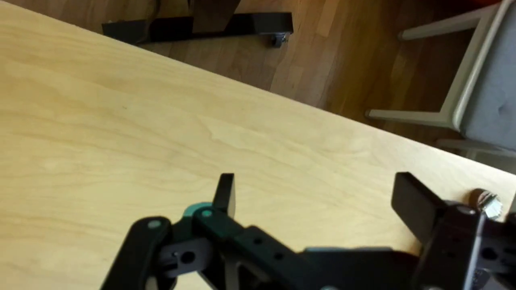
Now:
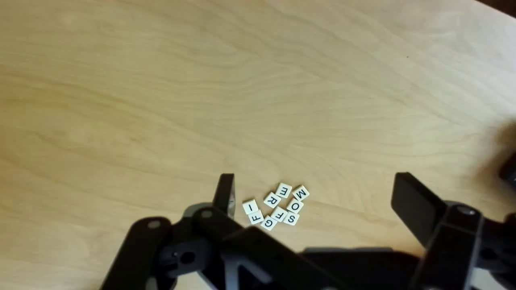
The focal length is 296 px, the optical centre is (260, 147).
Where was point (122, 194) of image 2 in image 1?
out of view
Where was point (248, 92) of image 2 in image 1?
hidden
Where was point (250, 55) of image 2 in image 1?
[212, 181]
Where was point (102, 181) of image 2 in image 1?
out of view
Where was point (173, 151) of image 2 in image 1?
hidden
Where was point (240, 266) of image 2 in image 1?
on the gripper
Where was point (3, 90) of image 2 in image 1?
out of view
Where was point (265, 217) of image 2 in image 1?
out of view
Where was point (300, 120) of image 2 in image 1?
hidden
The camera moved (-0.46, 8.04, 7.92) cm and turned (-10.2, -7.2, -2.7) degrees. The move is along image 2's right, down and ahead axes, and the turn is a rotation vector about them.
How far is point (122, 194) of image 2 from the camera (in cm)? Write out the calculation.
Same point in image 1: out of view, so can't triangulate
Estimated depth ≈ 39.5 cm
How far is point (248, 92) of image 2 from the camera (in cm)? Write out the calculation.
Same point in image 1: hidden, so can't triangulate
Estimated depth ≈ 37.1 cm
